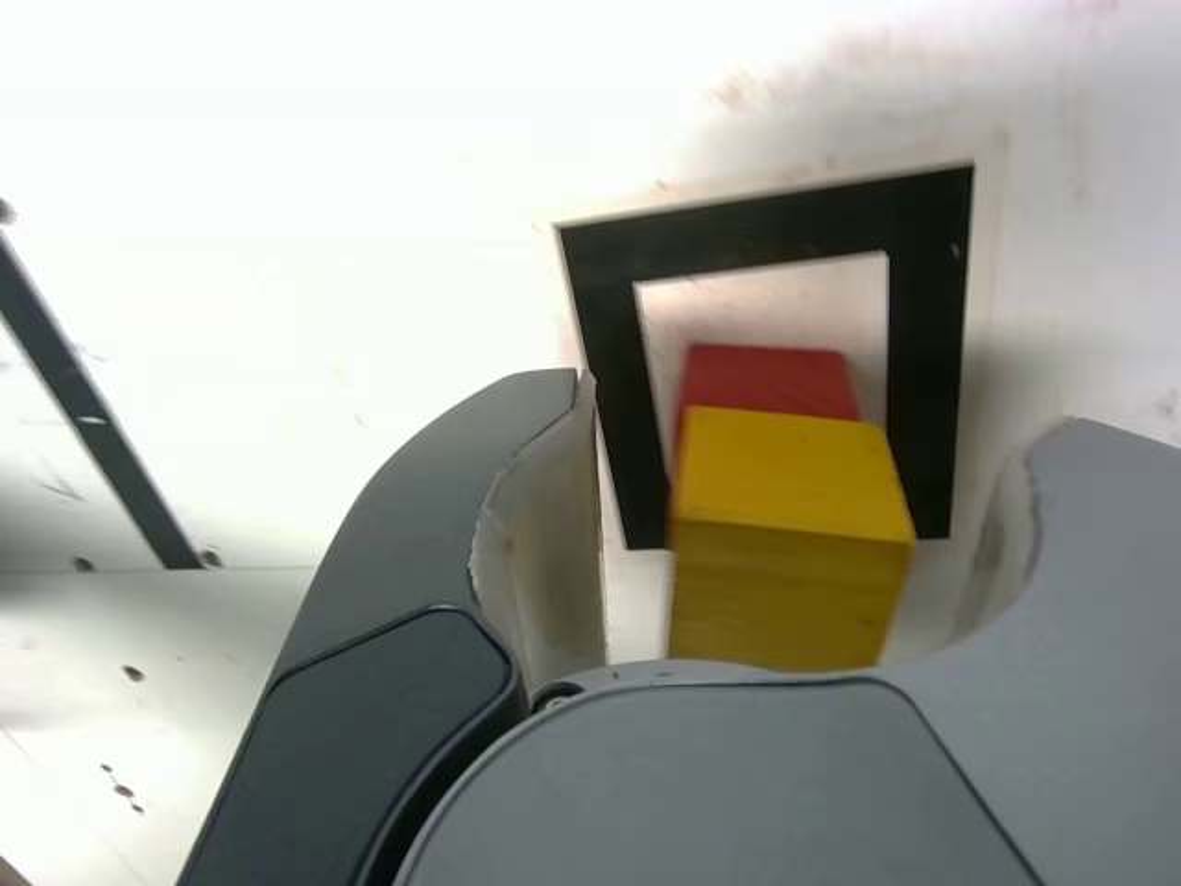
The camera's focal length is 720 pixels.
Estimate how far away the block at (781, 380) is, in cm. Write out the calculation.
Actual size ≈ 4.4 cm
Edges: (678, 399), (847, 369)
Size in pixels = √((847 − 678)² + (399 − 369)²) = 172 px
Depth = focal length × actual size / size in pixels = 720 × 4.4 / 172 = 18.4 cm
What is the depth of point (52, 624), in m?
0.32
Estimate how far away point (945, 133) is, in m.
0.16
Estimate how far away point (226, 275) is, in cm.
20.9
